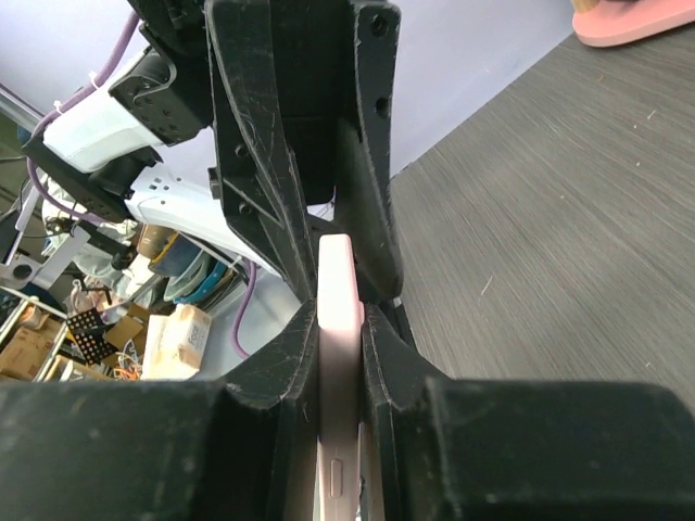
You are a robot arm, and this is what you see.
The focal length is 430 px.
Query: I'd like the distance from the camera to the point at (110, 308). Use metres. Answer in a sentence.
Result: The point at (110, 308) sits 3.043m from the camera.
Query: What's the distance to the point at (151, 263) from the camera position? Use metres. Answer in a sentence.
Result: The estimated depth of the point at (151, 263) from the camera is 0.861m.
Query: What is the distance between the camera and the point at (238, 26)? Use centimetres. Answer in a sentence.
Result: The z-distance from the camera to the point at (238, 26) is 15.6cm.
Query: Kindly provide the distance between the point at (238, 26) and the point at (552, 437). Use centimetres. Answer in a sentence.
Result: The Euclidean distance from the point at (238, 26) to the point at (552, 437) measures 16.9cm.
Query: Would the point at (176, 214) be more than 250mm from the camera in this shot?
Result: Yes.
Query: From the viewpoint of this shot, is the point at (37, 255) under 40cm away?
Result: No.
